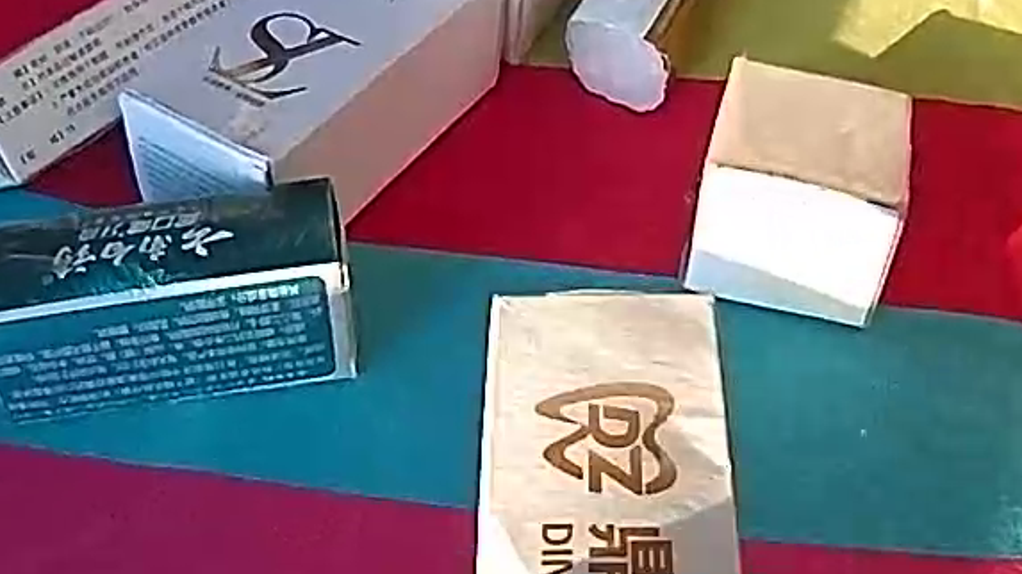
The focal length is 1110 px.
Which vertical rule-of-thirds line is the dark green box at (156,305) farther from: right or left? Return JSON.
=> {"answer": "right"}
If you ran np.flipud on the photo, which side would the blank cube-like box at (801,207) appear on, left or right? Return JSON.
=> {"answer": "right"}
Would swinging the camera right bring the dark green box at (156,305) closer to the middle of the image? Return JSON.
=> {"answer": "no"}
